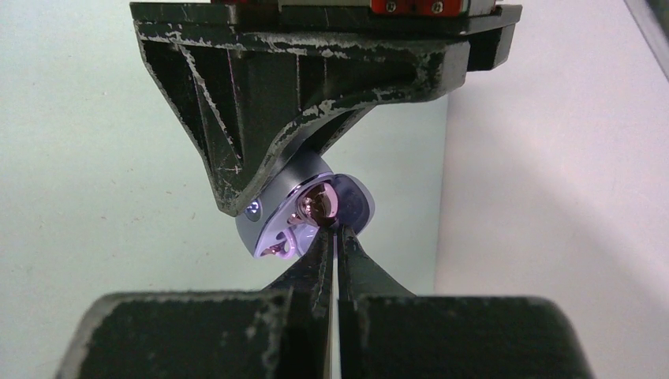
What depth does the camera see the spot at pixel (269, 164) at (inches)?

approximately 4.8 inches

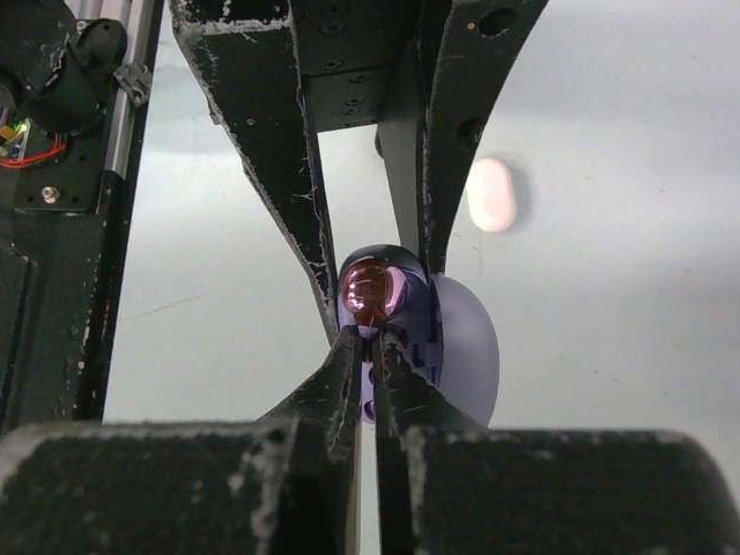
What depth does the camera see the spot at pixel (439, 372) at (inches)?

approximately 5.6 inches

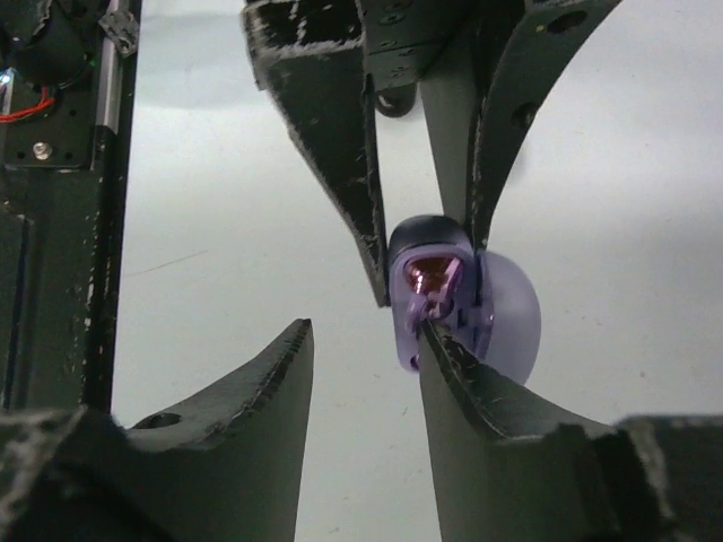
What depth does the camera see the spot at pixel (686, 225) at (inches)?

approximately 17.5 inches

